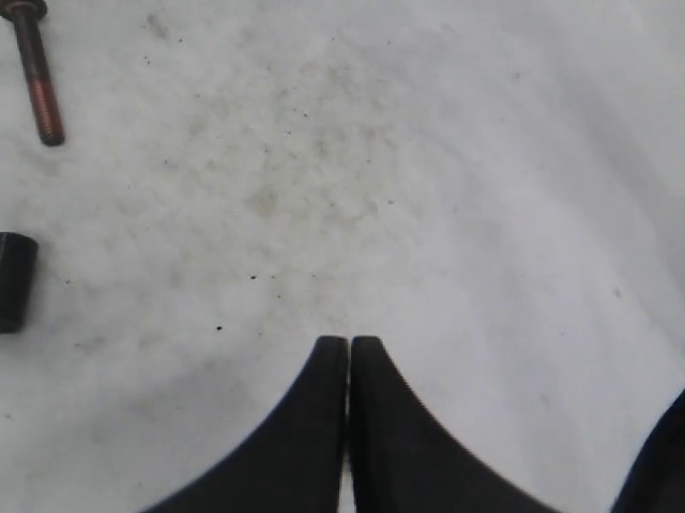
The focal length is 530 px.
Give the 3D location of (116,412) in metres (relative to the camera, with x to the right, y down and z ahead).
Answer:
(-0.084, 0.066, 0.198)

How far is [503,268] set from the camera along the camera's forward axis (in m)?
0.320

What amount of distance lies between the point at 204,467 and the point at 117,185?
0.398ft

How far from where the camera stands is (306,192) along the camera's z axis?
10.74 inches

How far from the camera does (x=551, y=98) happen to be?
41.4cm

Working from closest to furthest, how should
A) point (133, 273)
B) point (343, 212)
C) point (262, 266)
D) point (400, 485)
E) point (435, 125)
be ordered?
point (400, 485) < point (133, 273) < point (262, 266) < point (343, 212) < point (435, 125)

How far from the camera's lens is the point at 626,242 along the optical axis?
38.9cm

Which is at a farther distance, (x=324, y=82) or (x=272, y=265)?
(x=324, y=82)

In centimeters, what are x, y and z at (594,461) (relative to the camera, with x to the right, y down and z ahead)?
(14.0, 12.7, 29.7)

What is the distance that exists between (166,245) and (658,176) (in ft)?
1.333

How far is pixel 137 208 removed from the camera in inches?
8.98

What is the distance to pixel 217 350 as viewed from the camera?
22.3 centimetres

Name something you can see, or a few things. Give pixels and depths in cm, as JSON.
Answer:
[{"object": "black sleeve", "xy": [16, 280], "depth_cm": 18.5}, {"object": "loose copper bolt", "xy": [34, 75], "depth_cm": 22.3}]

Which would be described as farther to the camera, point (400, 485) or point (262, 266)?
point (262, 266)

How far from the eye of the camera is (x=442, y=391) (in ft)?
0.878

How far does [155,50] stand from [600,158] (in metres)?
0.332

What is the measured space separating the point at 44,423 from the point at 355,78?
0.237 metres

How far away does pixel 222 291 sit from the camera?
0.233 meters
